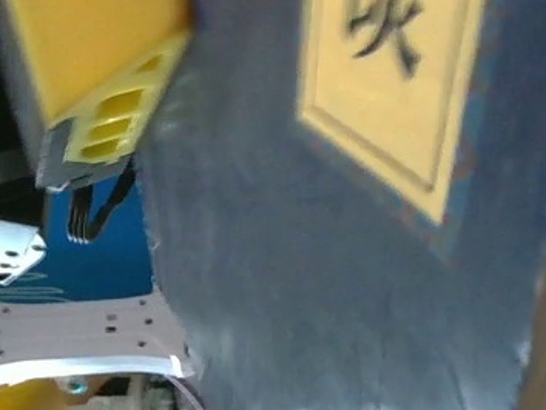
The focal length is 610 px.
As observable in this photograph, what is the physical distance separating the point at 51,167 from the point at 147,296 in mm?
356

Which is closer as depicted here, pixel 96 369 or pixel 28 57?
pixel 28 57

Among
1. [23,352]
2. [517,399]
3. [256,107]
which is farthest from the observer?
[23,352]

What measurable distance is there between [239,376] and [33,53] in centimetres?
7.2

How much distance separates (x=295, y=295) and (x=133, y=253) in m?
0.745

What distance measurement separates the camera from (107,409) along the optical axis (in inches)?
41.73

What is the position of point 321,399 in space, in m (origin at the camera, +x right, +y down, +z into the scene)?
(0.007, 0.027, 0.086)

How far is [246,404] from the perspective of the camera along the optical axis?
0.388 ft

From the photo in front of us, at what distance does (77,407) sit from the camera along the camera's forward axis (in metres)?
1.036

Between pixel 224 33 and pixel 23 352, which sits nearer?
pixel 224 33

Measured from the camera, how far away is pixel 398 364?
65mm

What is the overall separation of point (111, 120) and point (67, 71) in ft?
0.056

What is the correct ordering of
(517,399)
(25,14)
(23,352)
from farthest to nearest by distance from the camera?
(23,352) → (25,14) → (517,399)

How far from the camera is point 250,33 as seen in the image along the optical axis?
8.1cm

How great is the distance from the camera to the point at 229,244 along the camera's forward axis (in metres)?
0.105

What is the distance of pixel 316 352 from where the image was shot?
0.084 metres

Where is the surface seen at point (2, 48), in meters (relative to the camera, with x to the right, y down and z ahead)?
(-0.057, -0.033, 0.124)

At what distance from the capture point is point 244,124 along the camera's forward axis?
8.8 centimetres

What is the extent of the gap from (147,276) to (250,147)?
0.766 m

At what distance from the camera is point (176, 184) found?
0.126m

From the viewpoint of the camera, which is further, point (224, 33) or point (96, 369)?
point (96, 369)

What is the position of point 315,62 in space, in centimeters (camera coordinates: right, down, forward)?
(0.5, -1.6, 6.8)

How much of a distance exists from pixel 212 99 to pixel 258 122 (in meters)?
0.017
